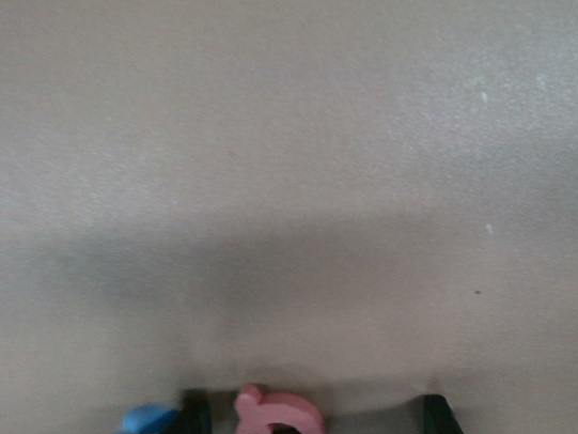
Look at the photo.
Measure the sideways offset of the blue letter at (137, 424) from the jaws. -> left by 2.3 inches
